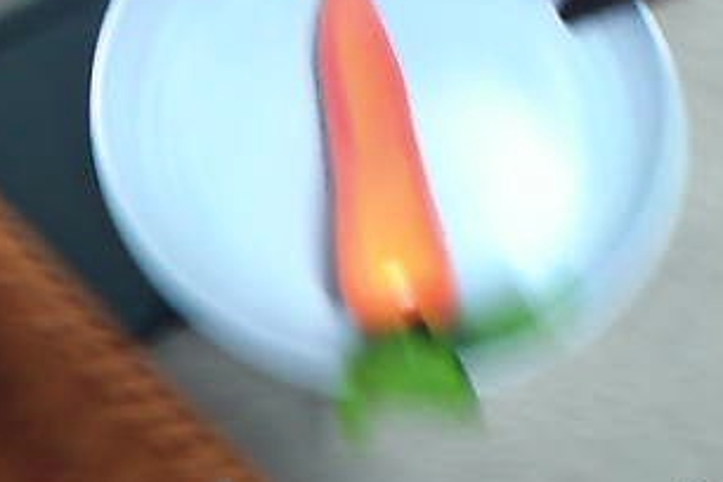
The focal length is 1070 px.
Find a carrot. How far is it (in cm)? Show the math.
Position in the image: (391, 218)
Edge pixels: (329, 165), (416, 142)
Apparent span = √((416 - 329)² + (165 - 142)²) = 90 px
Real span ≈ 3.2 cm
Distance from the camera = focal length · real span / apparent span = 1070 · 3.2 / 90 = 38.0 cm
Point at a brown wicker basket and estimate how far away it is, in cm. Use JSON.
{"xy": [46, 424], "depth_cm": 37.9}
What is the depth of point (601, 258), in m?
0.428
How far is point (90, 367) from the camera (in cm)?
35.0
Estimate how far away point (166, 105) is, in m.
0.397
